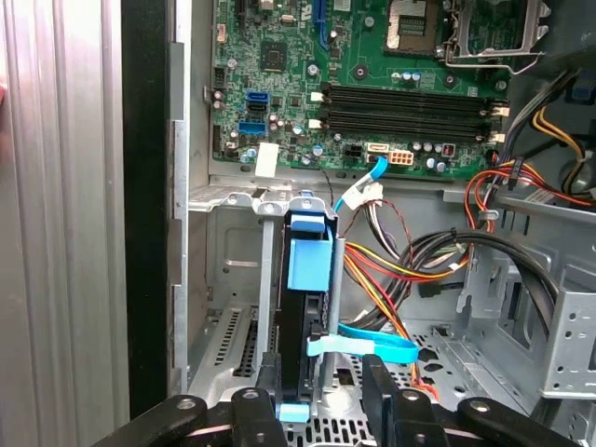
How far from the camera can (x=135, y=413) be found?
0.181 metres

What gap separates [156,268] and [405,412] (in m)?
0.120

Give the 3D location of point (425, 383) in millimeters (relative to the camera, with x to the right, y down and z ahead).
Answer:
(95, 116, 275)

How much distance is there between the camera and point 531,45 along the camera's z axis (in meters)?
0.277

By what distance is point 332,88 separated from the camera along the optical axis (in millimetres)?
297

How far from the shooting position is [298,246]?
0.604 ft

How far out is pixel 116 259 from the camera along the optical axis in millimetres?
349

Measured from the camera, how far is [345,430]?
21.4cm

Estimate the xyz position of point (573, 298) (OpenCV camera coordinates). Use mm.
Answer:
(141, 36, 187)

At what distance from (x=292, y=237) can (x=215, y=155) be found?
16.1 centimetres

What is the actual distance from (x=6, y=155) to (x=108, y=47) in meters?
0.135

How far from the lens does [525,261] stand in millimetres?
247

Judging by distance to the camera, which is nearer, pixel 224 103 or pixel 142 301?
pixel 142 301

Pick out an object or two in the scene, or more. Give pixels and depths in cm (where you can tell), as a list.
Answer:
- disk (308, 279): 18.8 cm
- metal drive cage (234, 279): 34.8 cm
- flat blue data cable (373, 350)

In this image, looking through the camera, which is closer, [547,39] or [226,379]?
[226,379]

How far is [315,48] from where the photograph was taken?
29.8 cm

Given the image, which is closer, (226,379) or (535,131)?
(226,379)

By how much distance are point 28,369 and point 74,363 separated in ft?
0.155
